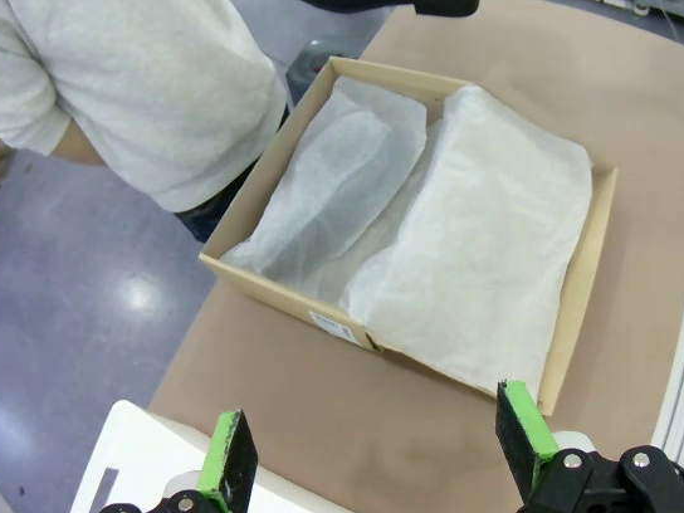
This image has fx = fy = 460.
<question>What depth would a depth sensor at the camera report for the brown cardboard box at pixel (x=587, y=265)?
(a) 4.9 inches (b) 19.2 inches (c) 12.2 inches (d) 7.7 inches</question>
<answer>b</answer>
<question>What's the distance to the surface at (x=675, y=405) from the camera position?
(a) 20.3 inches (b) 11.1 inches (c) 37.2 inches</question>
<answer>a</answer>
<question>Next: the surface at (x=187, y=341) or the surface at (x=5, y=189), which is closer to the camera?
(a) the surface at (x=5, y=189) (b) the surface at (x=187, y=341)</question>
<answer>b</answer>
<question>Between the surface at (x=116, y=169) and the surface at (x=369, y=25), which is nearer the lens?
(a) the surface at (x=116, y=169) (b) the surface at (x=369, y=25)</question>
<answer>a</answer>
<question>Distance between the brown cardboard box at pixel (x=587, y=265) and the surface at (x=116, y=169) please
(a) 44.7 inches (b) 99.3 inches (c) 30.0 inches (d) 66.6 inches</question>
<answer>c</answer>
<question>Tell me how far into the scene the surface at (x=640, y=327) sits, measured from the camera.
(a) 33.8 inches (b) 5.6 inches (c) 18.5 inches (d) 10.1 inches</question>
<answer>c</answer>
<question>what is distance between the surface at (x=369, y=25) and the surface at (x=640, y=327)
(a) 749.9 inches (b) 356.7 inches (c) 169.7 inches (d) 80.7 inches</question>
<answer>d</answer>
